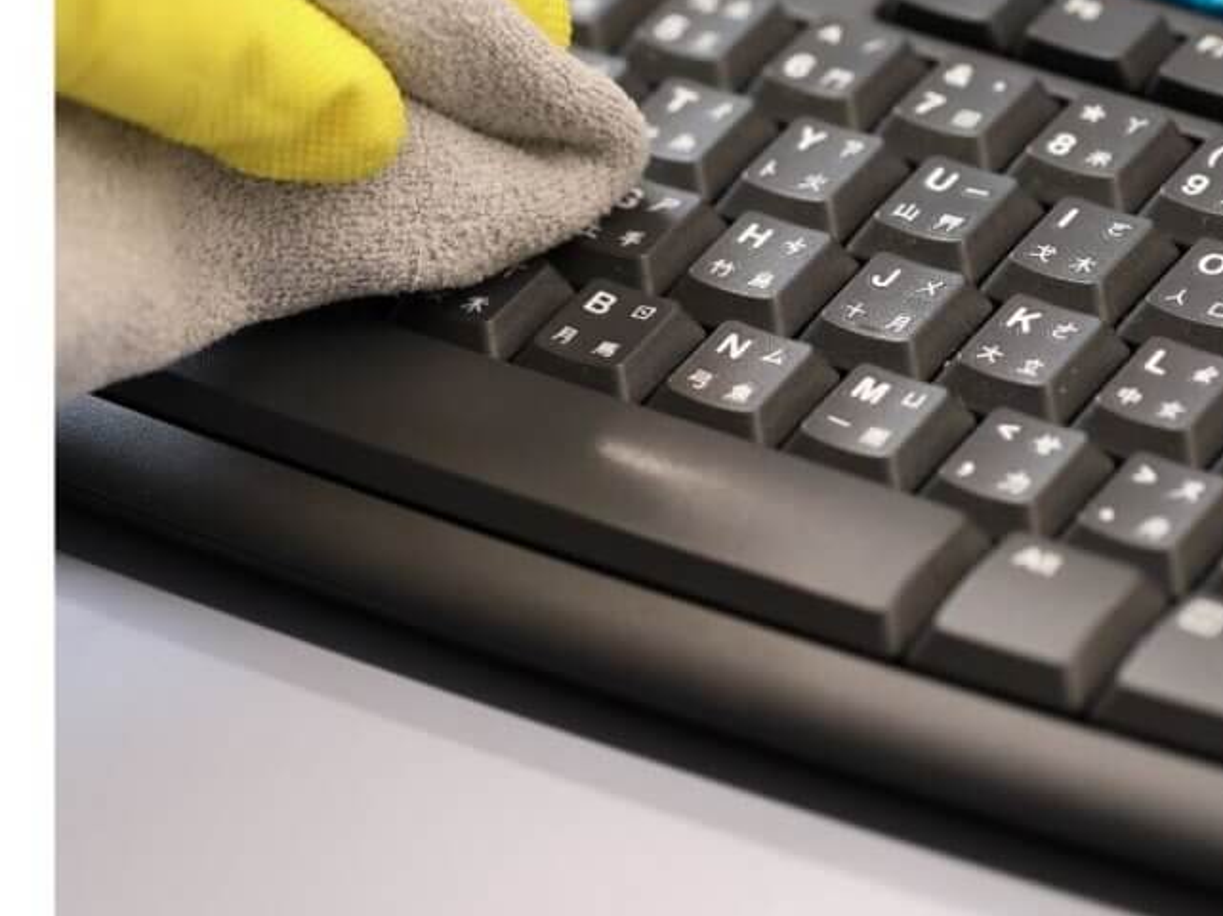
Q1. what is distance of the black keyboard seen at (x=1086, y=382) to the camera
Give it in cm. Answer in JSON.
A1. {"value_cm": 60.9}

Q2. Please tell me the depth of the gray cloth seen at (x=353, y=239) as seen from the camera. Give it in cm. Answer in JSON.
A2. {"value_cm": 61.7}

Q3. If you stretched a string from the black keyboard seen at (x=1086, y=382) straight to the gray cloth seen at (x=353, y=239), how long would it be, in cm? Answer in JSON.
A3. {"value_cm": 10.3}

